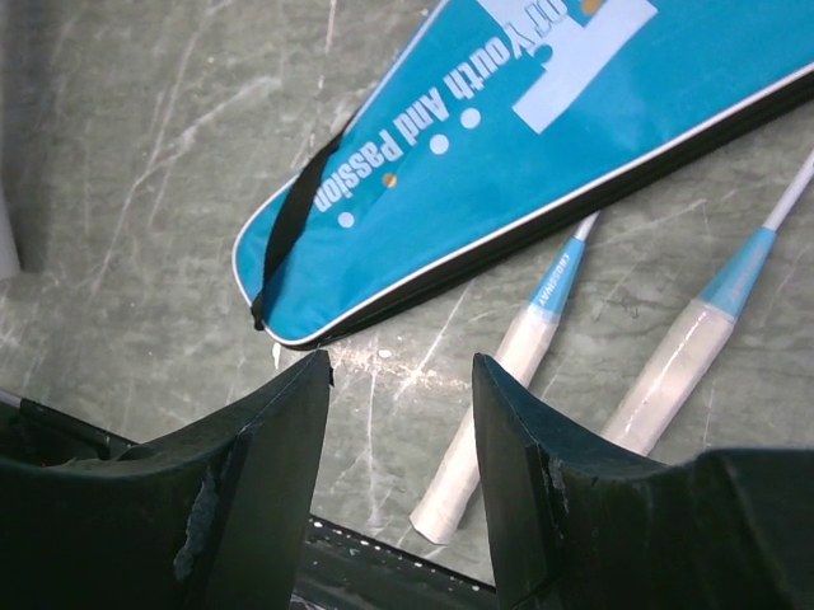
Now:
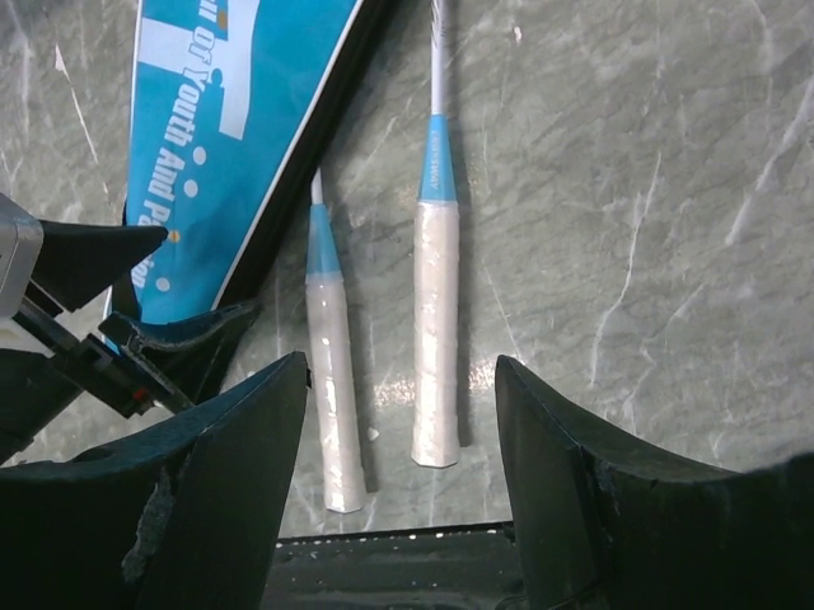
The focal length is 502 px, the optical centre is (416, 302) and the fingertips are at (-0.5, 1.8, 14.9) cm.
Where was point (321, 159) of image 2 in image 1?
[616, 202]
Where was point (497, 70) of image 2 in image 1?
out of view
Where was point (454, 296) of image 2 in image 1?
[679, 405]
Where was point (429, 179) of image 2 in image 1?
[729, 288]
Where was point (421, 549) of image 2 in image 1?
[471, 602]
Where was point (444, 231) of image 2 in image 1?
[712, 344]
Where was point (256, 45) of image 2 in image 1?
[623, 53]
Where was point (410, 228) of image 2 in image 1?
[656, 312]
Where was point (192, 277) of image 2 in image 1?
[384, 231]
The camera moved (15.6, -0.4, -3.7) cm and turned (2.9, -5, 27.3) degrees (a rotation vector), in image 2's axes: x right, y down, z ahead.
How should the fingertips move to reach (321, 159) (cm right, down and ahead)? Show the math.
Same point in image 1: (616, 202)
Lens distortion: small
With the camera's turn undone = (616, 202) rotated by (-2.9, 5, -27.3) degrees = (599, 132)
Shift in x = 599 − 321 = 278 px
Pixels from centre = 599 − 416 = 183 px
Depth = (focal length × move right − pixels from centre × move ahead) ÷ shift = (502 × 15.6 − 183 × (-3.7)) ÷ 278 = (7831.2 − (-677.1)) ÷ 278 = 8508.3 ÷ 278 = 30.6 cm
Right of the camera = (x − centre x) × depth ÷ focal length = (321 − 416) × 30.6 ÷ 502 = -5.8 cm
Down from the camera = (y − centre y) × depth ÷ focal length = (159 − 302) × 30.6 ÷ 502 = -8.7 cm
From the fingertips = (right, down, depth) − fingertips = (-5.8, -8.7, 30.6) − (-0.5, 1.8, 14.9) = (-5.3, -10.5, 15.7) cm
Would the fingertips close on that exact spot? no
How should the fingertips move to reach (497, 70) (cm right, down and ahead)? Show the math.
Same point in image 1: out of view, so can't triangulate
Depth ≈ 27.8 cm
Right of the camera ≈ 4.5 cm
Down from the camera ≈ -13.0 cm
From the fingertips = (right, down, depth) − fingertips = (4.5, -13.0, 27.8) − (-0.5, 1.8, 14.9) = (5.0, -14.8, 12.9) cm
Would the fingertips close on that exact spot? no
